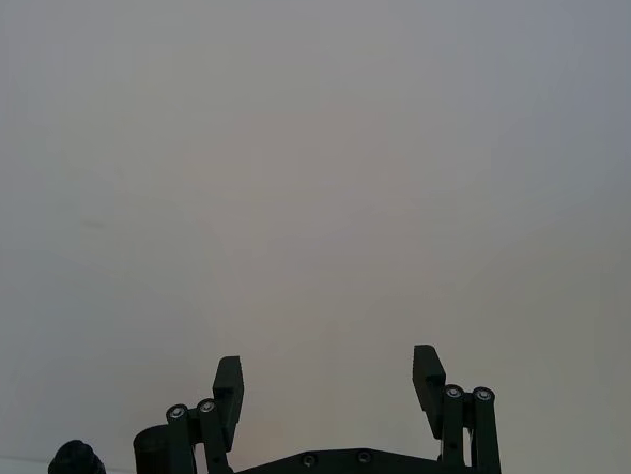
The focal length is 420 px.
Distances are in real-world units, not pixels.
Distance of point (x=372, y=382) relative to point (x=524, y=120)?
0.312m

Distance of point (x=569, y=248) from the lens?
0.395m

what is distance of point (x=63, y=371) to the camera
0.553m

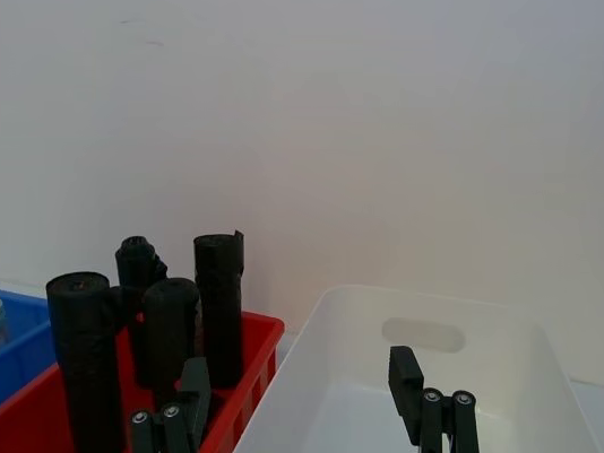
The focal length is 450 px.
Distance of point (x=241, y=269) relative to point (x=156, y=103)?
0.237m

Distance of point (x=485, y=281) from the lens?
0.488m

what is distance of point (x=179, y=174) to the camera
0.547m

